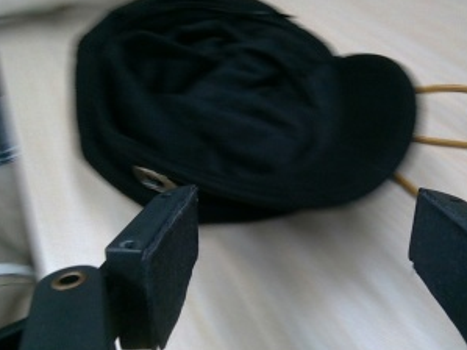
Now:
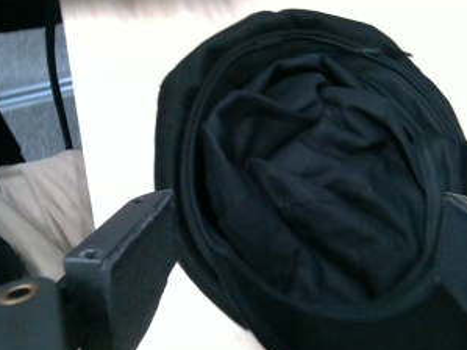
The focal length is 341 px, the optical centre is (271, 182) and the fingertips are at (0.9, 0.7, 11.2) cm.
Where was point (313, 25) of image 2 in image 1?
out of view
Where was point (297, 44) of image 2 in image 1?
[192, 14]
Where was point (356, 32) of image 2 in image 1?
[243, 2]
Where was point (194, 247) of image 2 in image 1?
[108, 149]
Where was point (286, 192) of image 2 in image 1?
[193, 112]
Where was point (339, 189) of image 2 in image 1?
[241, 108]
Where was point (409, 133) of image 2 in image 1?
[297, 68]
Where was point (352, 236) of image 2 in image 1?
[254, 135]
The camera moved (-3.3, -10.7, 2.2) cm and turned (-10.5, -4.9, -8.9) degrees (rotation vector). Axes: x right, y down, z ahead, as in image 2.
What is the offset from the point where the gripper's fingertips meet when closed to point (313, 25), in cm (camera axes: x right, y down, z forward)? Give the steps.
Match in image 1: out of view, so can't triangulate
Depth ≈ 25.3 cm
Right of the camera = (x − centre x) × depth / focal length = (313 − 271) × 25.3 / 341 = 3.1 cm
Down from the camera = (y − centre y) × depth / focal length = (25 − 182) × 25.3 / 341 = -11.6 cm
Offset = (right, down, depth) − fingertips = (3.1, -11.6, 25.3) − (0.9, 0.7, 11.2) = (2.2, -12.3, 14.1) cm
Between the fingers? no
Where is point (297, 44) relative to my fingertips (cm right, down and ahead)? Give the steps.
Match in image 1: (192, 14)
Lens distortion: small
Corrected for the turn = (192, 14) rotated by (10.5, 4.9, 8.9) degrees = (249, -79)
Parallax in y = -79 − 44 = -123 px
Pixels from centre = -79 − 182 = -261 px
Depth = (focal length × move down − pixels from centre × move ahead) / parallax = (341 × (-10.7) − (-261) × 2.2) / (-123) = (-3648.7 − (-574.2)) / (-123) = -3074.5 / (-123) = 25.0 cm
Right of the camera = (x − centre x) × depth / focal length = (297 − 271) × 25.0 / 341 = 1.9 cm
Down from the camera = (y − centre y) × depth / focal length = (44 − 182) × 25.0 / 341 = -10.1 cm
Offset = (right, down, depth) − fingertips = (1.9, -10.1, 25.0) − (0.9, 0.7, 11.2) = (1.0, -10.8, 13.8) cm
Between the fingers? no
